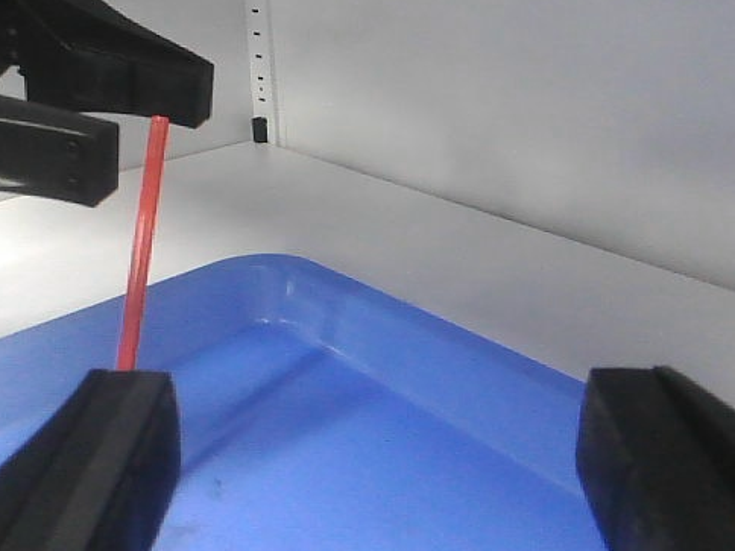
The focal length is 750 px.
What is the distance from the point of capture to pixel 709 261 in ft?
1.42

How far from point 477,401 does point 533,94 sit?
24.9cm

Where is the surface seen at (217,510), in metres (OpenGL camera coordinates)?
(-0.053, -0.083, -0.274)

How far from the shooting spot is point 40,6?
241 millimetres

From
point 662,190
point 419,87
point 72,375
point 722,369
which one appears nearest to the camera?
point 72,375

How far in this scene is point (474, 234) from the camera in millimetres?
514

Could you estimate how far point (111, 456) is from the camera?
90 mm

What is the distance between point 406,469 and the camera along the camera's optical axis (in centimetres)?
29.2

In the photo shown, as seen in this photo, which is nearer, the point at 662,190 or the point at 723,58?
the point at 723,58

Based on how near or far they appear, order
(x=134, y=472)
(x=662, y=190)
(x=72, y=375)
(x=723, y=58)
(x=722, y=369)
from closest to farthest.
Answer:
(x=134, y=472) → (x=72, y=375) → (x=722, y=369) → (x=723, y=58) → (x=662, y=190)

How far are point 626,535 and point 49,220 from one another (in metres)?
0.53

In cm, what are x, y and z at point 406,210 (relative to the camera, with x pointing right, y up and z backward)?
(2.9, 4.9, -55.8)

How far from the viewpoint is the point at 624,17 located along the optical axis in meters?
0.42

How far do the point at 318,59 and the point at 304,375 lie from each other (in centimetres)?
35.0

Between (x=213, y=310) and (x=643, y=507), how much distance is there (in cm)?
30.3

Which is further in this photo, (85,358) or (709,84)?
(709,84)

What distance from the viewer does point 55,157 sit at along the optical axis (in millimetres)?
188

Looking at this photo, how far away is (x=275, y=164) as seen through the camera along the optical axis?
25.51 inches

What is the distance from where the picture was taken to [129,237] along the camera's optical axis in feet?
1.69

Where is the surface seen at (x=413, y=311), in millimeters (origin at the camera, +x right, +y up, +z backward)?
(21, -17, -345)

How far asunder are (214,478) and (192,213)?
303 mm

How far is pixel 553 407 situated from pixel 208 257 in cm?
26.8

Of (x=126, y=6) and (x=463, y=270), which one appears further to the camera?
(x=126, y=6)
